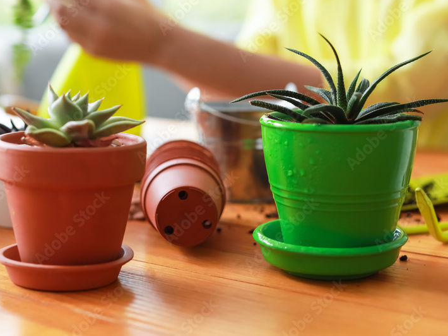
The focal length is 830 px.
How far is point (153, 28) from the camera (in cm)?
104.5
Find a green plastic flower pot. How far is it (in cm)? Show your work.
Position in the image: (339, 180)
Edge pixels: (269, 179), (408, 181)
Size in pixels = sqrt((408 - 269)^2 + (181 - 179)^2) = 139 px
Real size: about 9.2 cm
Distance = focal length * real size / size in pixels = 830 * 9.2 / 139 = 54.9 cm
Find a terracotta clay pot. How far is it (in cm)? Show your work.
Position in the image: (69, 197)
Edge pixels: (7, 194), (130, 201)
Size in pixels = sqrt((130 - 7)^2 + (201 - 194)^2) = 123 px
Real size: about 7.9 cm
Distance = focal length * real size / size in pixels = 830 * 7.9 / 123 = 53.3 cm
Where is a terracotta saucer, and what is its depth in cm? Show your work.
Position in the image: (60, 273)
Edge pixels: (7, 270), (118, 273)
Size in pixels = sqrt((118 - 7)^2 + (273 - 270)^2) = 111 px
Real size: about 7.1 cm
Distance = focal length * real size / size in pixels = 830 * 7.1 / 111 = 53.1 cm
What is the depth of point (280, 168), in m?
0.565
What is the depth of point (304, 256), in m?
0.552
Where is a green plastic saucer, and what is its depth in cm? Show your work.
Position in the image: (325, 256)
Edge pixels: (261, 251), (395, 260)
Size in pixels = sqrt((395 - 261)^2 + (260 - 251)^2) = 134 px
Real size: about 8.9 cm
Distance = focal length * real size / size in pixels = 830 * 8.9 / 134 = 55.1 cm
